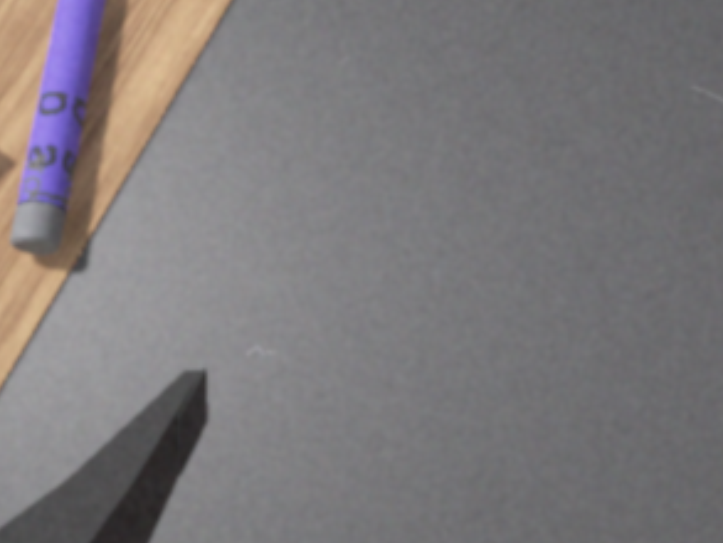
Which way to the marker from the tool tip, left or right?
Left.
Which way to the surface at column 645, row 440 from the tool tip, left or right?
Right.
How far forward, along the gripper's axis, is the marker from the tips of the jaws? No need to be exact.
0.14 m.
Is the surface at column 645, row 440 beyond where the jaws end up after a 0.038 m advance along their pointing direction? Write 1 for yes and 0 for no.
1
Give the up/down error between the gripper's forward axis and the surface at column 645, row 440, measured in the wrist camera view. No need to be exact.
Down by 0.05 m.
